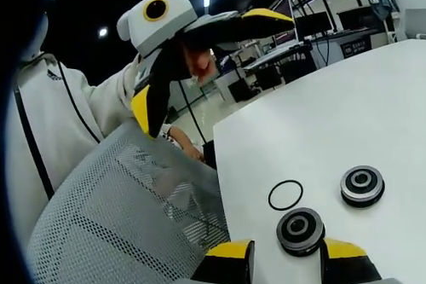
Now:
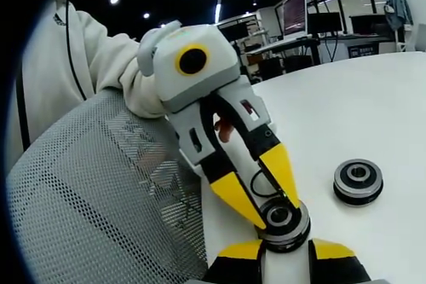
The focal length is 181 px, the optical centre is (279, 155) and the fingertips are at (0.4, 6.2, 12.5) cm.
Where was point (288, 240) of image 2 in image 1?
[308, 245]
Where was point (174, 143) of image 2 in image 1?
[184, 166]
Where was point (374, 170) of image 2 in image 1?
[375, 175]
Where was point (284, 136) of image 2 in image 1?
[291, 151]
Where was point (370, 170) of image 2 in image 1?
[371, 175]
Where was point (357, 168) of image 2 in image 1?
[359, 175]
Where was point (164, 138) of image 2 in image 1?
[174, 162]
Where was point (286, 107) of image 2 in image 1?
[288, 120]
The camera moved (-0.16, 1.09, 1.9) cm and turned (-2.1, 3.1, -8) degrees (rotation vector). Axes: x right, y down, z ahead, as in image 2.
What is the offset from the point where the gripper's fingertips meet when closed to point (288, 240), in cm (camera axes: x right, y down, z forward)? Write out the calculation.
In image 1: (308, 245)
Lens distortion: too large to triangulate
Depth: about 11.2 cm
Right of the camera: about 0.6 cm
Down from the camera: about 5.7 cm
From the fingertips = (right, down, depth) - fingertips = (0.6, 5.7, 11.2) - (0.4, 6.2, 12.5) = (0.2, -0.5, -1.3) cm
Between the fingers? yes
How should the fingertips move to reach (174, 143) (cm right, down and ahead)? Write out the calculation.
In image 1: (184, 166)
Lens distortion: too large to triangulate
Depth: about 24.9 cm
Right of the camera: about -16.6 cm
Down from the camera: about -1.9 cm
From the fingertips = (right, down, depth) - fingertips = (-16.6, -1.9, 24.9) - (0.4, 6.2, 12.5) = (-17.0, -8.1, 12.4) cm
Between the fingers? no
